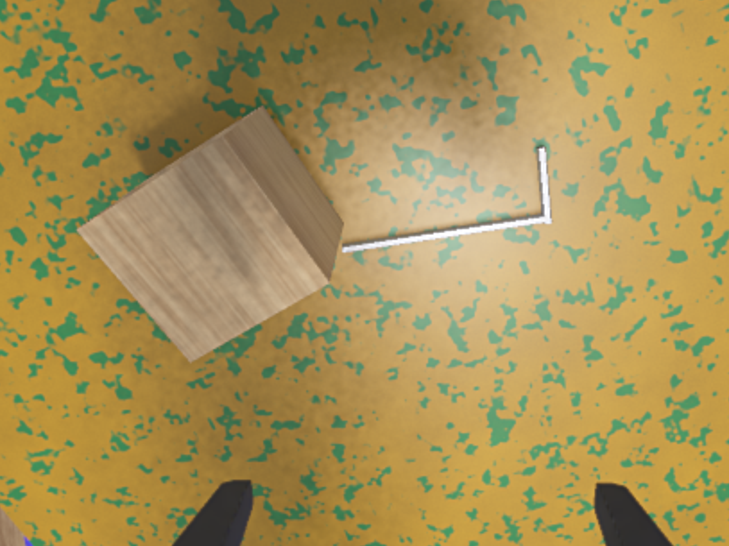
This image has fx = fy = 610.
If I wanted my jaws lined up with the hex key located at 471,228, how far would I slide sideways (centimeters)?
right by 1.9 centimeters
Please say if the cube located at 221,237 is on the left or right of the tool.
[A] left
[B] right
A
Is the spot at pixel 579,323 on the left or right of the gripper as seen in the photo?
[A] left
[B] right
B
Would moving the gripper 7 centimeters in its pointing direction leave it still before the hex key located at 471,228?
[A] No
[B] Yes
B
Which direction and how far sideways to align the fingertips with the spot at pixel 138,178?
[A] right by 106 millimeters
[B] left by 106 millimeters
B
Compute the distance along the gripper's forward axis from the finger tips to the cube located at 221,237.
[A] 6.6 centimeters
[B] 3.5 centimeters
A
